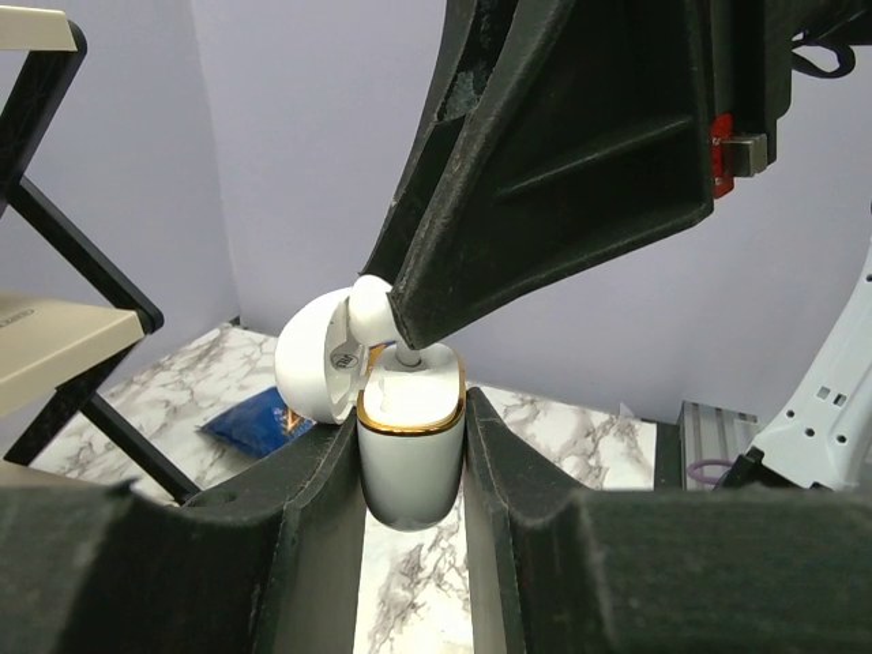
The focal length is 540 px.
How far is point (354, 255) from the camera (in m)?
0.820
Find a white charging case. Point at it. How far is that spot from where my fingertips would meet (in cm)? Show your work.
Where the fingertips would meet: at (416, 400), depth ≈ 14.9 cm
White charging case: at (410, 408), depth ≈ 10.8 cm
Ahead = object depth - fingertip depth = 10.8 - 14.9 = -4.1 cm
Right of the fingertips ≈ 0.1 cm
Down from the fingertips ≈ -0.4 cm
Straight-line distance = √(ahead² + right² + down²) = √((-4.1)² + 0.1² + (-0.4)²) = 4.1 cm
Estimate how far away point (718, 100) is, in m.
0.122
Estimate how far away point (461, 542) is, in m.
0.515
